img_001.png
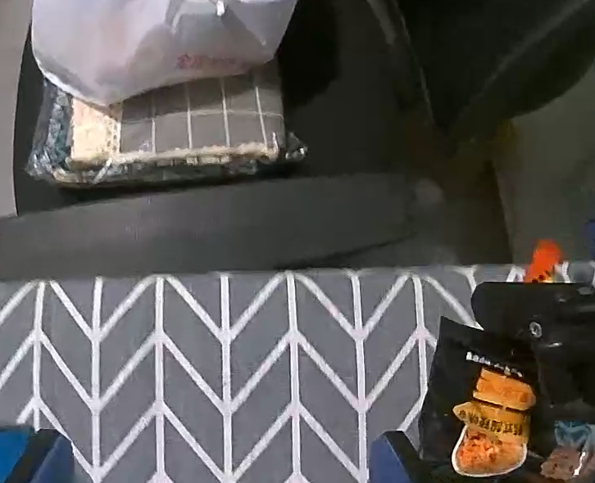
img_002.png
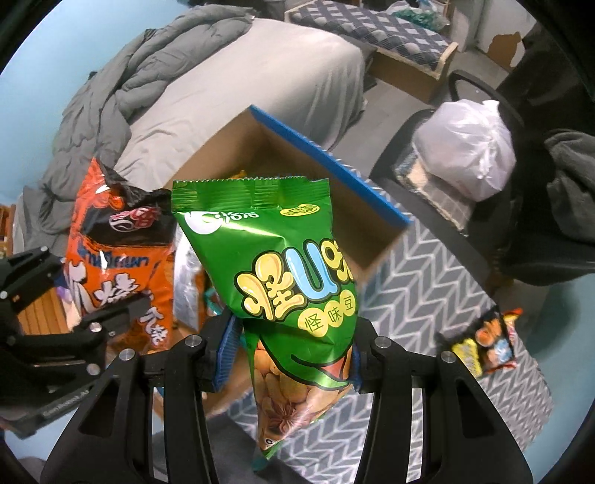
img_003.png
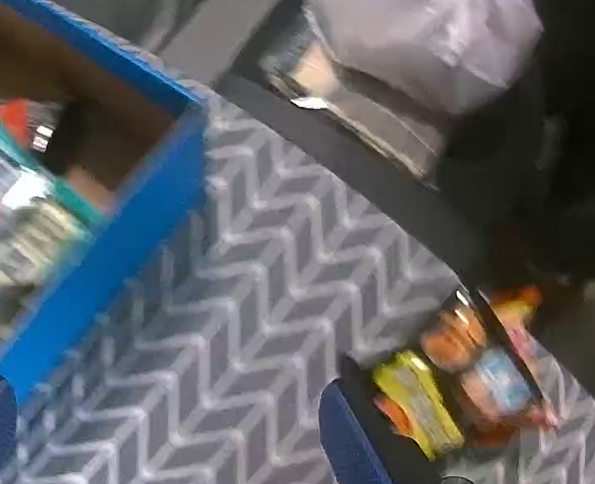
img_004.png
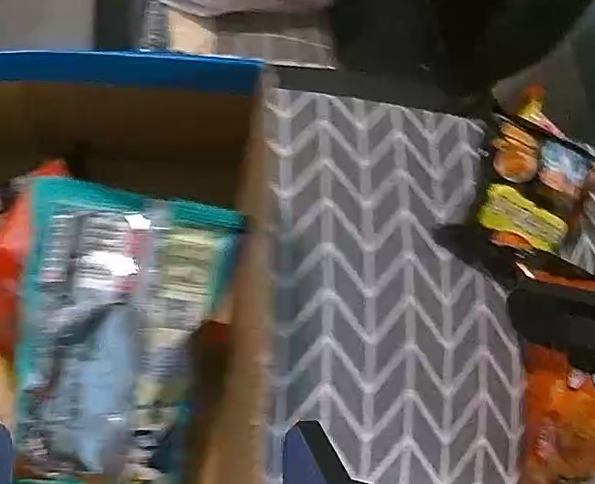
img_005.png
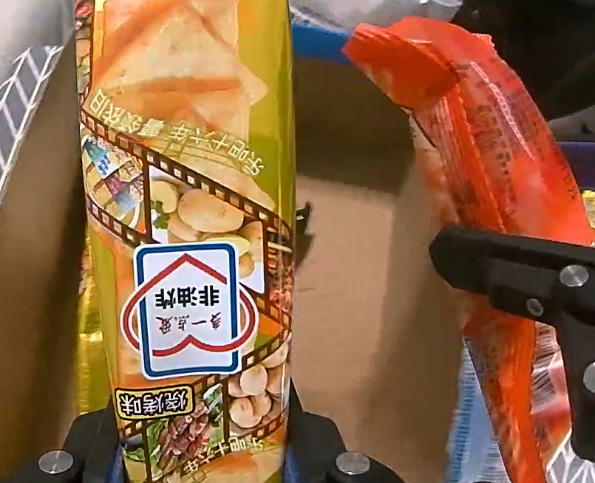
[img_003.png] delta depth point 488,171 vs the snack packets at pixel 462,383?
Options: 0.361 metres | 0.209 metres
0.361 metres
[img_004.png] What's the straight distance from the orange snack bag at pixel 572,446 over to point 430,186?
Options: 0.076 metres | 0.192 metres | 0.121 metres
0.192 metres
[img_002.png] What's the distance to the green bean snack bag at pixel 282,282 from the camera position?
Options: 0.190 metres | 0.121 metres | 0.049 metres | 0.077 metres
0.077 metres
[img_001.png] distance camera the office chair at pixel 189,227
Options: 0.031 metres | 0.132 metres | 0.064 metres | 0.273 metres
0.273 metres
